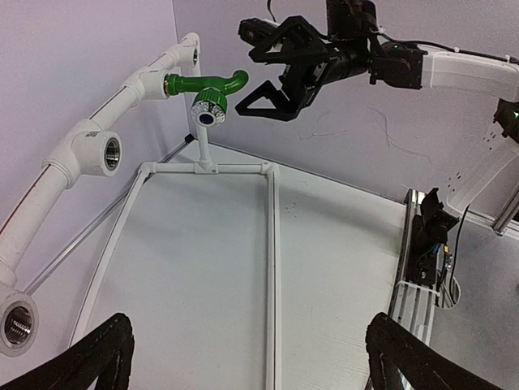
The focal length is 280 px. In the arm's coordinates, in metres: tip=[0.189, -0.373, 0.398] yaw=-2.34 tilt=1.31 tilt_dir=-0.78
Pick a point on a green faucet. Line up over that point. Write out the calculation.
Green faucet: pixel (203, 85)
Spot straight below the gripper: below the picture
Gap right in the picture ≈ -0.058 m
Gap up in the picture ≈ 0.271 m
Picture right, in the arm's axes = (cos(yaw), sin(yaw)) = (cos(-2.34), sin(-2.34)) = (-0.696, -0.718)
Picture up, in the arm's axes = (-sin(yaw), cos(yaw)) = (0.718, -0.696)
Move = gap right × picture right + gap up × picture up = -0.058 × (-0.696, -0.718) + 0.271 × (0.718, -0.696) = (0.235, -0.147) m
New position = tip + move = (0.189, -0.373) + (0.235, -0.147) = (0.424, -0.520) m
Distance to move = √(0.235² + (-0.147)²) = 0.277 m
Lined up before moving (within 0.02 m)? 0.277 ≥ 0.02, so no
